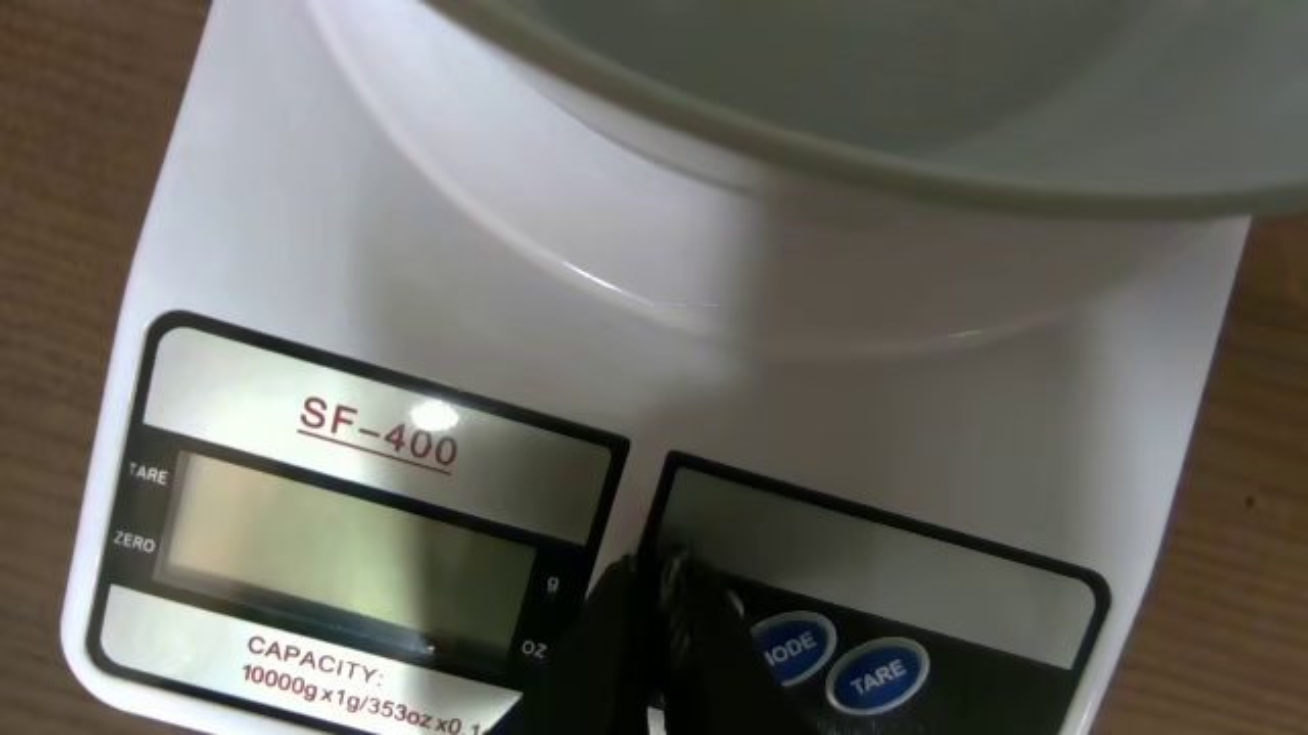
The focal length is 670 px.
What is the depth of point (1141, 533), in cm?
9.5
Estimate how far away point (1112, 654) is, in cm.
9.8
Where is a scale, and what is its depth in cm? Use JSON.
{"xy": [442, 395], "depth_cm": 9.2}
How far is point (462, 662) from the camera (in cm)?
9.8
